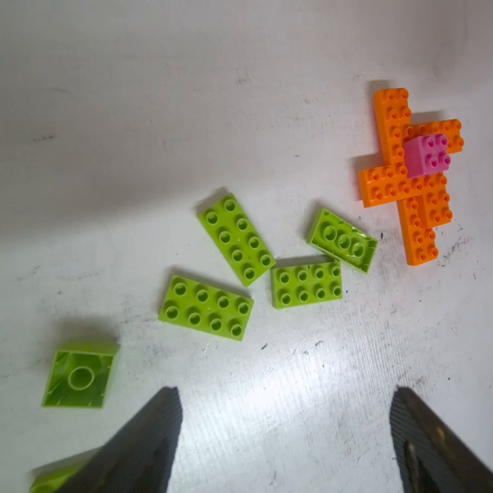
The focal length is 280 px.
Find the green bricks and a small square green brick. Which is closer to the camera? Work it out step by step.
Green bricks: at (207, 308), depth ≈ 20.2 cm
Small square green brick: at (80, 376), depth ≈ 16.7 cm
Depths: 16.7 < 20.2
Closer: small square green brick
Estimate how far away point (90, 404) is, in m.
0.17
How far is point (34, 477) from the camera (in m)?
0.17
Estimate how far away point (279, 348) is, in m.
0.23
